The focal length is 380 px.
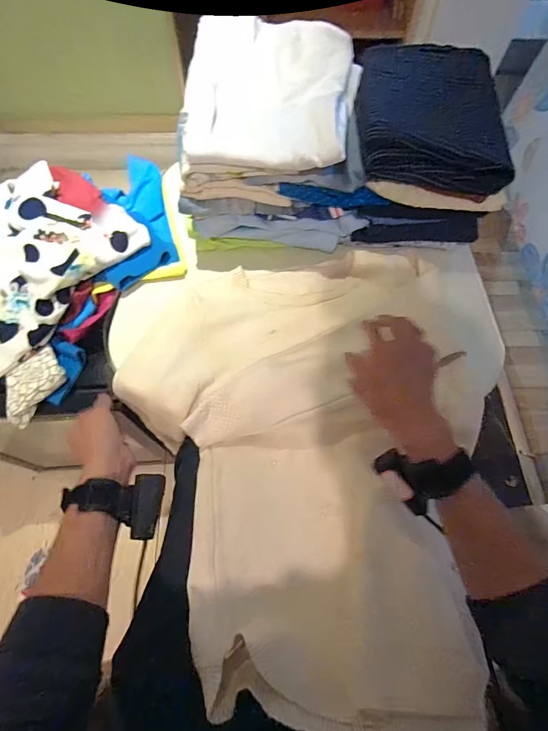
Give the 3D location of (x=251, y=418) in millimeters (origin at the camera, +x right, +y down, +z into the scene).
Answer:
(-30, 73, 513)

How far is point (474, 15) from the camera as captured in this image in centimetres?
106.8

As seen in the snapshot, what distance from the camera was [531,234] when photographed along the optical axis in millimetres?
1130

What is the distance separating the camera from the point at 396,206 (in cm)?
55.1

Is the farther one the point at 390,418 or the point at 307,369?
the point at 307,369

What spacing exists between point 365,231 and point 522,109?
94.8cm

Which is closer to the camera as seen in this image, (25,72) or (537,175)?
(537,175)

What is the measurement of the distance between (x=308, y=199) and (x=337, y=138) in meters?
0.092

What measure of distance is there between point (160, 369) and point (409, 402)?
326 millimetres

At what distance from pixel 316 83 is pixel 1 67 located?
5.051ft

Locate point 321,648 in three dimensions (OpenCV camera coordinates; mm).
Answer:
(54, 319, 422)

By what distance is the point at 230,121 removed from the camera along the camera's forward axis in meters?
0.477

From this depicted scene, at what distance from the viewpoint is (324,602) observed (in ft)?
1.501

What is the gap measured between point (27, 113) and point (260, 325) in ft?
5.383

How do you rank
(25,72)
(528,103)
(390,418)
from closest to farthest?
1. (390,418)
2. (528,103)
3. (25,72)

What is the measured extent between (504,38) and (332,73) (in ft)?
3.154

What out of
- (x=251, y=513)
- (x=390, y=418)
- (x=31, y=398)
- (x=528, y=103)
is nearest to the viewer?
(x=390, y=418)

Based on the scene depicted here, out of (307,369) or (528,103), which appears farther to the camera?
(528,103)

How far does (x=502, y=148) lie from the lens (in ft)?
1.632

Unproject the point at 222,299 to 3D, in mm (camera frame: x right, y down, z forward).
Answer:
(-78, -100, 568)

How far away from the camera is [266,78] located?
507 millimetres

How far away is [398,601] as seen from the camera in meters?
0.449

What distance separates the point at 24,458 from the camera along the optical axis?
3.400ft
